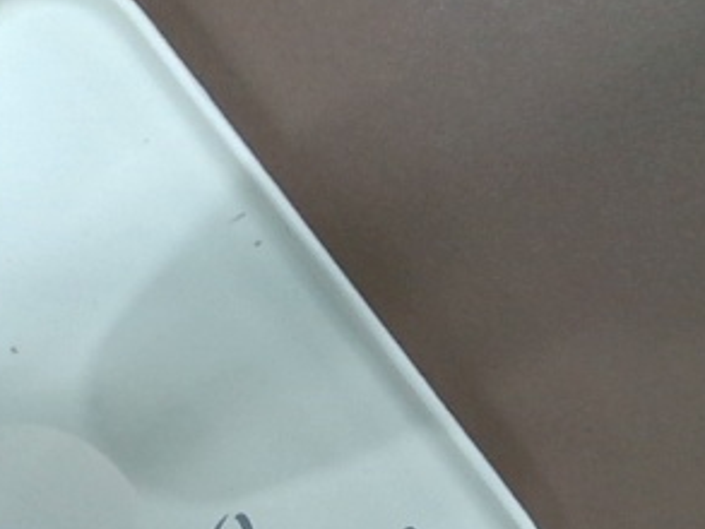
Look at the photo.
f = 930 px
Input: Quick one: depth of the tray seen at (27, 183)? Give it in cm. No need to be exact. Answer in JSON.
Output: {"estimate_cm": 23}
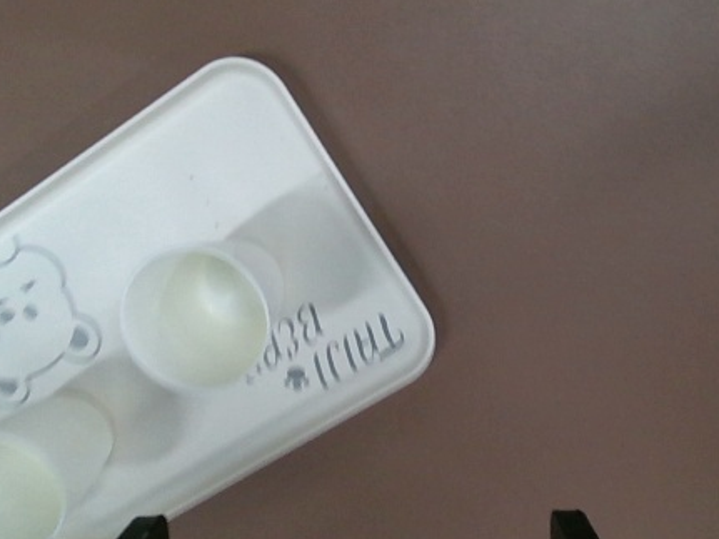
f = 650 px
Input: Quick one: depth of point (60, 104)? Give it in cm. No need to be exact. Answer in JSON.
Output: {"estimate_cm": 40}
